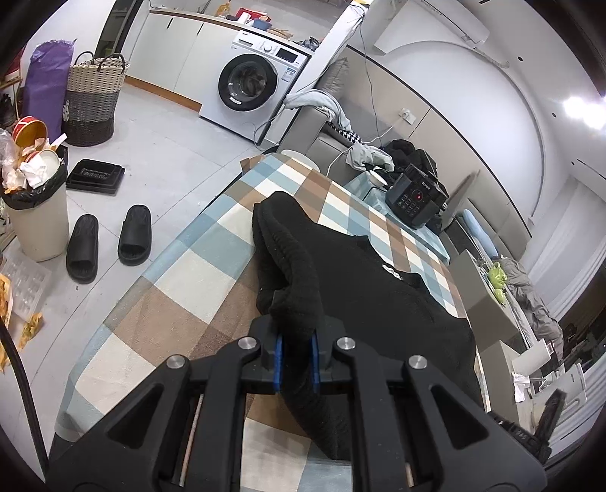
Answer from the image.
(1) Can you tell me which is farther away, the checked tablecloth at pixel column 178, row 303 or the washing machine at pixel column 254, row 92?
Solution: I'd go with the washing machine.
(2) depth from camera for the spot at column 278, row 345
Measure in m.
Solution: Roughly 0.084m from the viewpoint.
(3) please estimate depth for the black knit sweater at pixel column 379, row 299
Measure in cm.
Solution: That's 31.1cm.
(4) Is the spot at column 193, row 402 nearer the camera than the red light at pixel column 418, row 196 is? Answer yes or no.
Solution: yes
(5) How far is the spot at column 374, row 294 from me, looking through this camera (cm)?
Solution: It's 31.5cm away.
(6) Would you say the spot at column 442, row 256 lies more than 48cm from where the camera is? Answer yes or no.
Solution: yes
